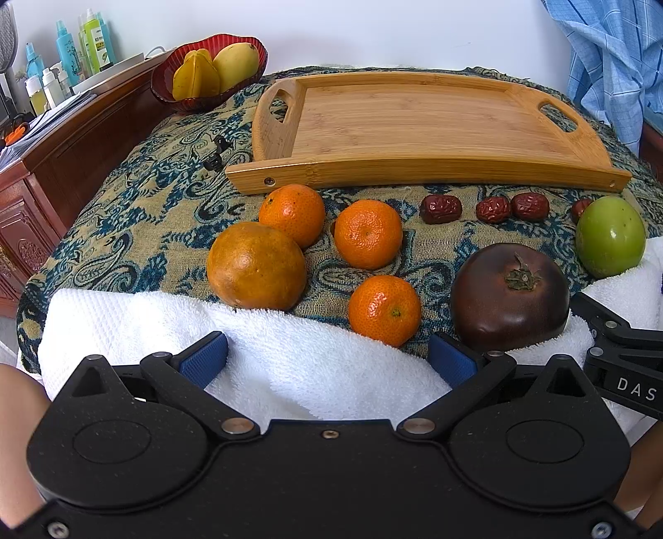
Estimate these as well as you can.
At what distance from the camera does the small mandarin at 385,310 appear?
About 5.5 inches from the camera.

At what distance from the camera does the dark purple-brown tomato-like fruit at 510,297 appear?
About 4.8 inches from the camera.

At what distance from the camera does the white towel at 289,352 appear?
About 5.1 inches from the camera.

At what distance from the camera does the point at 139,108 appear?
About 17.3 inches from the camera.

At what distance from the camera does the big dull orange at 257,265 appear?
About 5.5 inches from the camera.

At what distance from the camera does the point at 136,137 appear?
About 17.6 inches from the camera.

